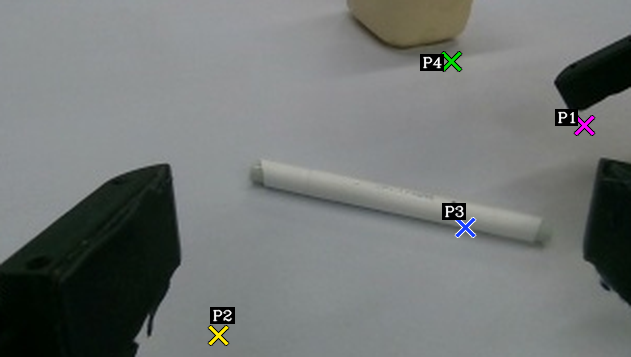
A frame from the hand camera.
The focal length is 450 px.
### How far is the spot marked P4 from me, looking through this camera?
33.8 centimeters

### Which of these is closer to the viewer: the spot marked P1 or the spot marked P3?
the spot marked P3

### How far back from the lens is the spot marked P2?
17.2 centimeters

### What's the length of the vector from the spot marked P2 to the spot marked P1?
26.5 centimeters

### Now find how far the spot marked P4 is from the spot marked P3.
16.9 centimeters

